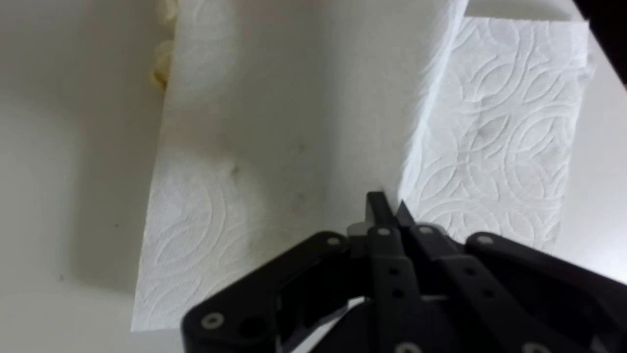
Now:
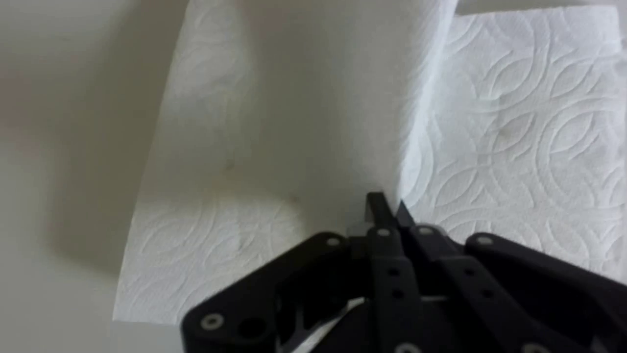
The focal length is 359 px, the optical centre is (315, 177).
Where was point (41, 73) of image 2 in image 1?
out of view
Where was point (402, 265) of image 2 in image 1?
on the gripper
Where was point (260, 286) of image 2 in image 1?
on the gripper
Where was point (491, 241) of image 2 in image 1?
on the gripper
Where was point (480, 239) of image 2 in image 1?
on the gripper
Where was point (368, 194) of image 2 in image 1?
moved
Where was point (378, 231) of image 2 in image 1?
on the gripper
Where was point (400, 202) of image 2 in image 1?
moved
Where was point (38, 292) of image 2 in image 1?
out of view
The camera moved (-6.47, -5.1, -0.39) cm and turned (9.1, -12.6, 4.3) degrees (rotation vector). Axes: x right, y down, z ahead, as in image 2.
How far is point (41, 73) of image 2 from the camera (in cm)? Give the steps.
Same point in image 1: out of view, so can't triangulate
Depth by eye ~ 19.0 cm
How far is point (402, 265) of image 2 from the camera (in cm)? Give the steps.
Same point in image 1: it moves with the camera, so can't triangulate
Depth by eye ~ 10.0 cm
